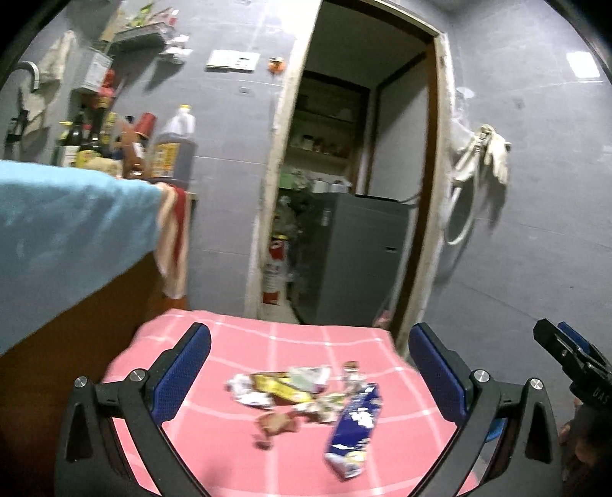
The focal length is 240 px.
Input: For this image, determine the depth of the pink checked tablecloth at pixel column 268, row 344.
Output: 39.7 centimetres.
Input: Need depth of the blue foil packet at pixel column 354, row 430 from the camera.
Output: 20.6 centimetres.
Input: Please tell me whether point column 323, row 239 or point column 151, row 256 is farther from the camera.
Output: Point column 323, row 239.
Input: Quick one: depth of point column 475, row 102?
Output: 72.4 centimetres.
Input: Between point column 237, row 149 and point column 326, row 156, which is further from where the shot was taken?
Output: Point column 326, row 156.
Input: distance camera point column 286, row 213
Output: 174.5 centimetres.
